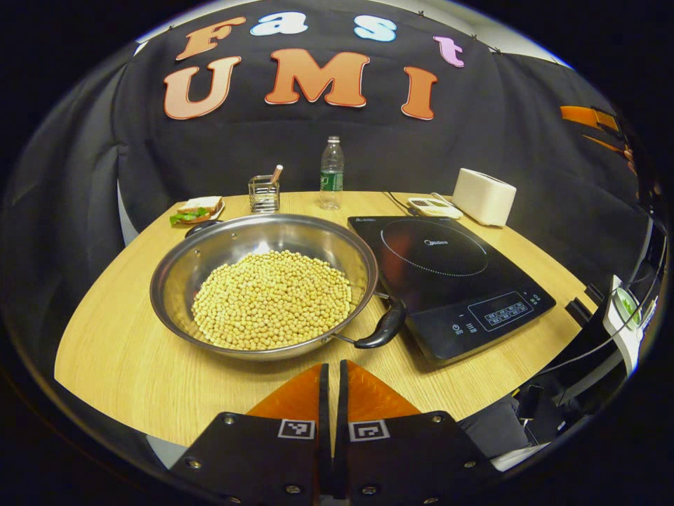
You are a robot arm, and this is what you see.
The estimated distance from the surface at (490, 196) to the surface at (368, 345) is 62 centimeters.
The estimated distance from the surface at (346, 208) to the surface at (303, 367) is 51 centimeters.
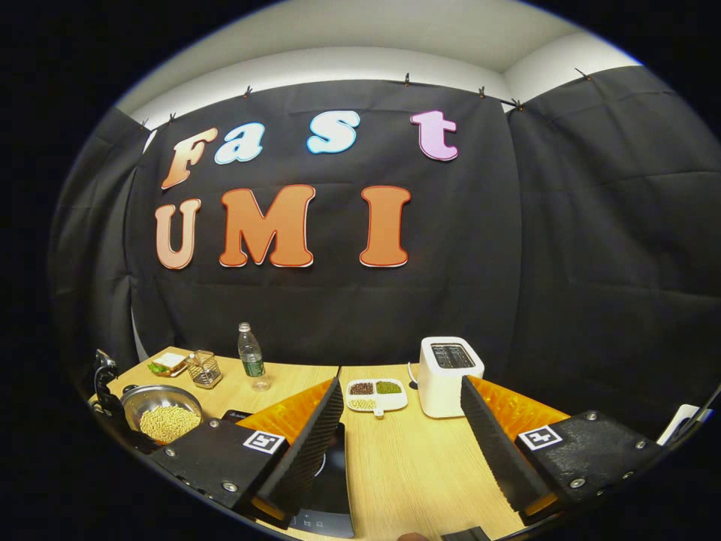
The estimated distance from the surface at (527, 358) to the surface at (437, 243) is 70 centimeters.
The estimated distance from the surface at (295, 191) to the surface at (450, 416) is 93 centimeters.
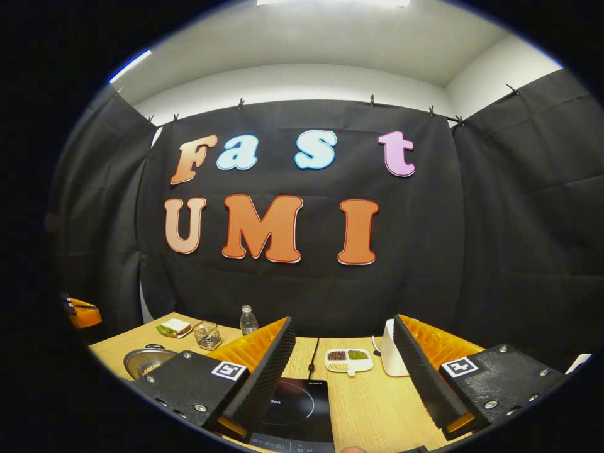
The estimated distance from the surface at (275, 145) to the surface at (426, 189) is 84 centimeters.
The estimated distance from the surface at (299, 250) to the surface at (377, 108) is 104 centimeters.
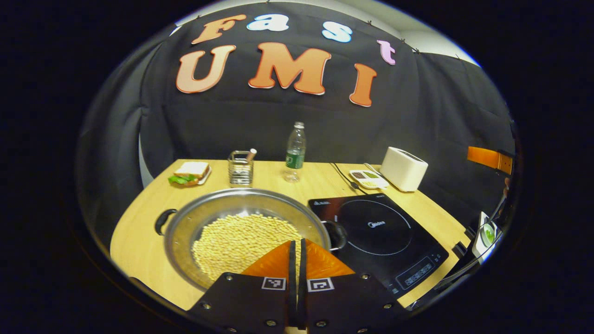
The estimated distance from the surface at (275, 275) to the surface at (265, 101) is 70 centimeters.
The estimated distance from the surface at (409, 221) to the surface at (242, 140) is 76 centimeters.
